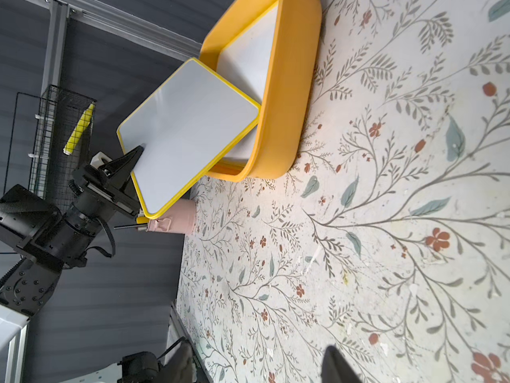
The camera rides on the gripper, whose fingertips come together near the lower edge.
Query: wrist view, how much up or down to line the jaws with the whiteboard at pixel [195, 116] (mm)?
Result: up by 20
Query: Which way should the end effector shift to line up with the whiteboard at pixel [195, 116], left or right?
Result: left
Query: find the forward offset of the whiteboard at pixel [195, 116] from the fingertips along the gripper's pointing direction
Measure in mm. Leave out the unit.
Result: 367
